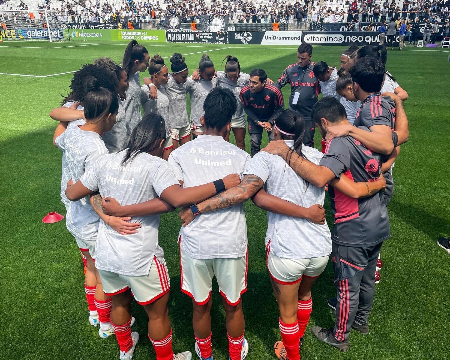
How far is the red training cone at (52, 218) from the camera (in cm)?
566.0
